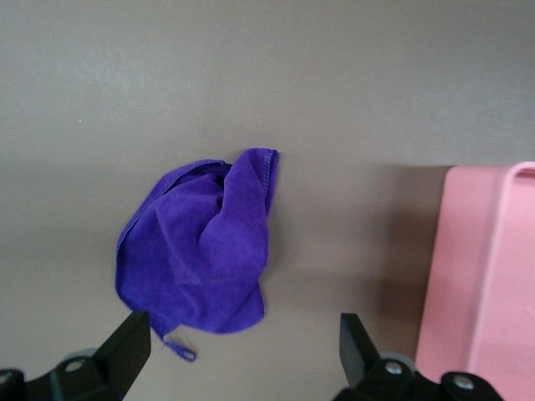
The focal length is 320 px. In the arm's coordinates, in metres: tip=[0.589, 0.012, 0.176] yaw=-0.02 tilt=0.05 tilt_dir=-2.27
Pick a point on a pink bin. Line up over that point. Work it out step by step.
Pink bin: at (478, 322)
Where the gripper would land: (260, 247)
Gap right in the image ≈ 0.171 m
Gap up in the image ≈ -0.048 m
Image right, in the arm's axes = (cos(yaw), sin(yaw)) = (cos(-0.02), sin(-0.02)) = (1.000, -0.020)
Image up, in the arm's axes = (-sin(yaw), cos(yaw)) = (0.020, 1.000)
Move = gap right · image right + gap up · image up = 0.171 · (1.000, -0.020) + (-0.048) · (0.020, 1.000) = (0.170, -0.051) m
New position = tip + move = (0.589, 0.012) + (0.170, -0.051) = (0.759, -0.039) m
Distance to move = √(0.170² + (-0.051)²) = 0.177 m
Lined up already (within 0.02 m)? 0.177 ≥ 0.02, so no
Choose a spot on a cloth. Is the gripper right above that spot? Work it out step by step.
Cloth: at (192, 246)
Where the gripper would land: (260, 247)
Gap right in the image ≈ -0.063 m
Gap up in the image ≈ -0.002 m
Image right, in the arm's axes = (cos(yaw), sin(yaw)) = (cos(-0.02), sin(-0.02)) = (1.000, -0.020)
Image up, in the arm's axes = (-sin(yaw), cos(yaw)) = (0.020, 1.000)
Move = gap right · image right + gap up · image up = -0.063 · (1.000, -0.020) + (-0.002) · (0.020, 1.000) = (-0.063, -0.001) m
New position = tip + move = (0.589, 0.012) + (-0.063, -0.001) = (0.526, 0.011) m
Distance to move = √((-0.063)² + (-0.001)²) = 0.063 m
Lined up (within 0.02 m)? 0.063 ≥ 0.02, so no
